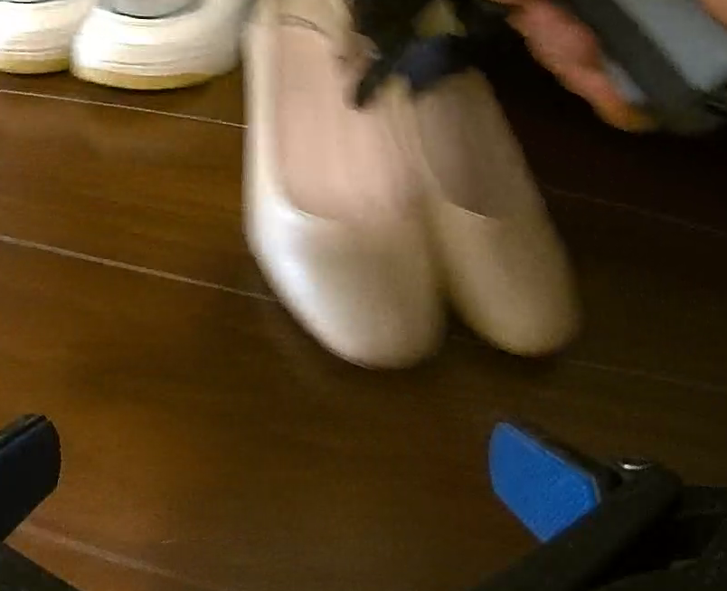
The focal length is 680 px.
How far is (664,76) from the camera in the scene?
0.621 ft

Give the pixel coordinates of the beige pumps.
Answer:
(368, 227)

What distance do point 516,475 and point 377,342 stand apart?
0.452 ft

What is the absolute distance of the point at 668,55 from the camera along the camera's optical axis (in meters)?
0.185

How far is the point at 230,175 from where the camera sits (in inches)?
13.91

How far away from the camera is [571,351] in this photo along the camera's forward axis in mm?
303

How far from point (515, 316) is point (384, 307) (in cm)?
5.9

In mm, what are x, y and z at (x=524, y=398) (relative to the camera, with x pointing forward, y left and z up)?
(281, -69, -44)

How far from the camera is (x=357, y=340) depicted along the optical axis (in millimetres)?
261

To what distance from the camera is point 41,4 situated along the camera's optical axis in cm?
37.6

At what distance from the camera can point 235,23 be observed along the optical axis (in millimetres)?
412

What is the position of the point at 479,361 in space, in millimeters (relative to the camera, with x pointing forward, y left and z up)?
(292, -51, -29)

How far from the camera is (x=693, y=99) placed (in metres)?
0.185

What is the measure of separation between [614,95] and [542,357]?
0.422 ft
